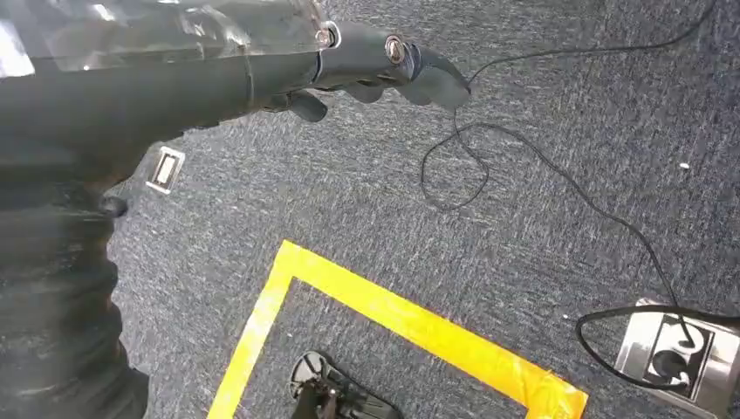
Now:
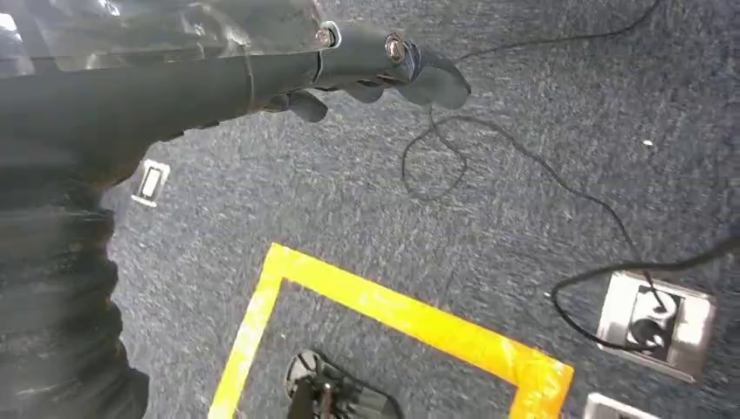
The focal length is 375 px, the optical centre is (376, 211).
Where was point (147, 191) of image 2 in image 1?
[161, 178]
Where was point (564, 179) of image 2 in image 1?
[591, 197]
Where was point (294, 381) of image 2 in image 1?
[299, 384]
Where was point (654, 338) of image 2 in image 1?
[679, 374]
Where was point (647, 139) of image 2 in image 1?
[684, 161]
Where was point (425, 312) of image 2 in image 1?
[436, 323]
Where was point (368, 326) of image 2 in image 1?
[377, 332]
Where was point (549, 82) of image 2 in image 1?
[581, 94]
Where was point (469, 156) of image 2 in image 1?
[492, 166]
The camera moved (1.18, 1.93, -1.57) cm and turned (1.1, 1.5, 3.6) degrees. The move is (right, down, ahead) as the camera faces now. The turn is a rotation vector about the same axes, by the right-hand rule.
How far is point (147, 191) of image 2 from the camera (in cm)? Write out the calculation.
Match in image 1: (161, 178)
Lens distortion: small
Corrected for the turn = (161, 178) rotated by (-1.1, -1.5, -3.6) degrees = (147, 199)
Shift in y = 199 − 191 = 8 px, too small to triangulate
Depth ≈ 95.5 cm
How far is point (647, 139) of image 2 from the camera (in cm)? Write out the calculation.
Match in image 1: (684, 161)
Lens distortion: small
Corrected for the turn = (684, 161) rotated by (-1.1, -1.5, -3.6) degrees = (664, 151)
Shift in x = 664 − 647 = 17 px
Pixels from centre = 664 − 376 = 288 px
Depth = (focal length × move right − pixels from centre × move ahead) / shift = (375 × 1.18 − 288 × (-1.57)) / 17 = (442.5 − (-452.16)) / 17 = 894.66 / 17 = 52.6 cm
